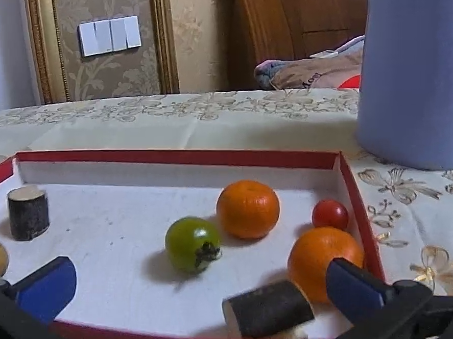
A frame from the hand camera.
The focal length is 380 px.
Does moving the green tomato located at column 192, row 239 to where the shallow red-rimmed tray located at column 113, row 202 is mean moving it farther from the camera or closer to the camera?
farther
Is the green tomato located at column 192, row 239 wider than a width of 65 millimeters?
nope
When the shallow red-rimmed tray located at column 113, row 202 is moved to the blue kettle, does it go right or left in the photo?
right
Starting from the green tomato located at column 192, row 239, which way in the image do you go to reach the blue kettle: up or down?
up
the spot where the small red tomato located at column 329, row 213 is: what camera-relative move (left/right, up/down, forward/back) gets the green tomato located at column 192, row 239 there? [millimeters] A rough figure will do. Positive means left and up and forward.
(-90, +11, +23)
